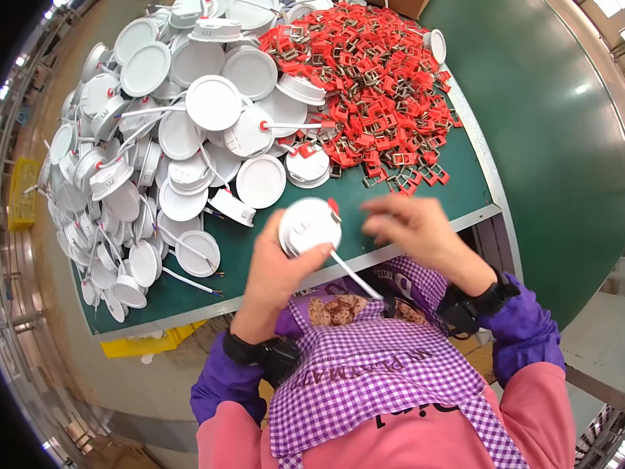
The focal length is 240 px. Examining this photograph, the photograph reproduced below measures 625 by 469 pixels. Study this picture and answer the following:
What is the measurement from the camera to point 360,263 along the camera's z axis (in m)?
0.326

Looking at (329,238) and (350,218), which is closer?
(329,238)

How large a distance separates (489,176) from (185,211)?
1.588 ft

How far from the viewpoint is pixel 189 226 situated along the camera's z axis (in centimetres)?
31.9

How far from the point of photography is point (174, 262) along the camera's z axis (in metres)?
0.348

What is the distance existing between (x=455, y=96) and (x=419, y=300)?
1.294ft

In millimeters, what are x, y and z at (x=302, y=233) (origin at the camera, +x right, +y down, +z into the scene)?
(-10, -1, 250)

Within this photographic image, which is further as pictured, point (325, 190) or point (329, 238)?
point (325, 190)

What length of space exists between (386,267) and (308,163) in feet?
0.810

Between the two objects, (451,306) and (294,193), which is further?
(294,193)

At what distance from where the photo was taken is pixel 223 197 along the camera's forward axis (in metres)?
0.290

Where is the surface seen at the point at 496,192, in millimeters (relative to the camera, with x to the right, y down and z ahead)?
(320, -74, 326)

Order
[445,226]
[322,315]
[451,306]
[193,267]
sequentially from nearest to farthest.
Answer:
1. [445,226]
2. [451,306]
3. [193,267]
4. [322,315]

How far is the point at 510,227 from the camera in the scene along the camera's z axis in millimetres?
329

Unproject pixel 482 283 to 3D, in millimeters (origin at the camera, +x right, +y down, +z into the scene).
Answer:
(190, 57, 218)

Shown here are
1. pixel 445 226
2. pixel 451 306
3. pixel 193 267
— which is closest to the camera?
pixel 445 226

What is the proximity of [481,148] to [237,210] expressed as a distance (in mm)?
409

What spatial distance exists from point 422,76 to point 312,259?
0.980ft

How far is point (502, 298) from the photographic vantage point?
0.688 feet

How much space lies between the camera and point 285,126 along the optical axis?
11.02 inches

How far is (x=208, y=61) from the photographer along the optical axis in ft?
0.715

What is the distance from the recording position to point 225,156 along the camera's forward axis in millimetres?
305

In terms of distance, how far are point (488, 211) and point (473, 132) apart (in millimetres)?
143
